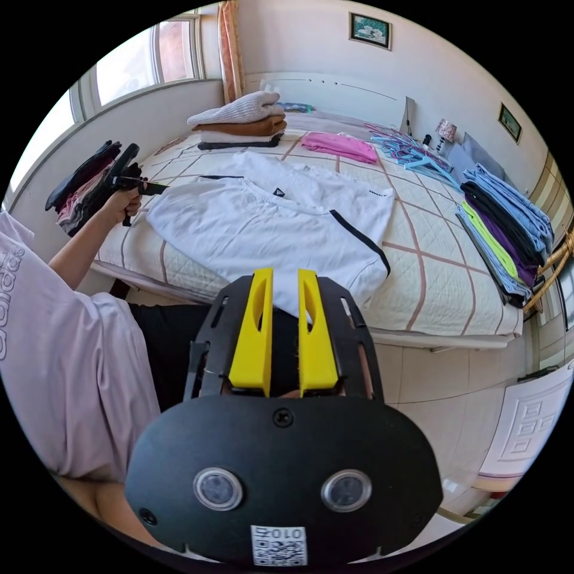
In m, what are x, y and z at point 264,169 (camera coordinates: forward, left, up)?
(0.405, 0.062, 0.360)

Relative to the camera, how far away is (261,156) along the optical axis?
401 mm

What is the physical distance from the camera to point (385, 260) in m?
0.255

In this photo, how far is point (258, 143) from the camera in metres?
0.504

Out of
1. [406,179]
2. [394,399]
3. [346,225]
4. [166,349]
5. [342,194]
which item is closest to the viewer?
[166,349]

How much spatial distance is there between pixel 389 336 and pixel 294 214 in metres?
0.337

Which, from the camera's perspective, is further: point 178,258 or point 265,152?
point 265,152

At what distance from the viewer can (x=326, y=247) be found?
0.277 m

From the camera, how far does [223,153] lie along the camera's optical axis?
505 millimetres

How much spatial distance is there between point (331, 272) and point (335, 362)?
21.1 centimetres

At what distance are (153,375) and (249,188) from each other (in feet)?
1.393

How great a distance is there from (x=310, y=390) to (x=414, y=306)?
327 millimetres

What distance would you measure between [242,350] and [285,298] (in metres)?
0.205

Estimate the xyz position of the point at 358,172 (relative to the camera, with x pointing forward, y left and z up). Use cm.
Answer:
(43.4, -23.9, 39.8)

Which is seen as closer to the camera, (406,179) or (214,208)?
(214,208)

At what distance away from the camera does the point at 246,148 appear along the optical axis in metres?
0.515

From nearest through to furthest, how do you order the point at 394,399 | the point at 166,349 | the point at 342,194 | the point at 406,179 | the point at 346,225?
the point at 166,349
the point at 346,225
the point at 342,194
the point at 406,179
the point at 394,399

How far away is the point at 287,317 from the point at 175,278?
0.901 ft

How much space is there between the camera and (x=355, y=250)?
0.270 meters

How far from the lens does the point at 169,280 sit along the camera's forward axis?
34.3 cm

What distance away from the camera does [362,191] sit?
0.373 meters

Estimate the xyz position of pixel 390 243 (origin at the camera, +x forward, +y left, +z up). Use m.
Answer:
(0.300, -0.219, 0.106)
